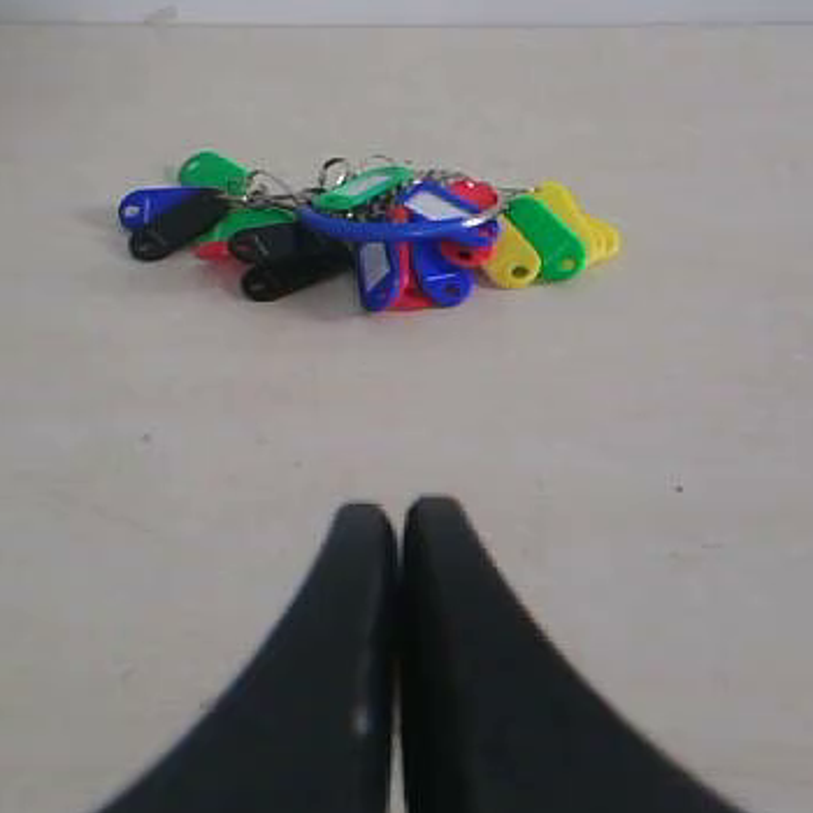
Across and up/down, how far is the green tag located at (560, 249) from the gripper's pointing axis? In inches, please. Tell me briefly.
Shift 2.7 in right and 3.0 in down.
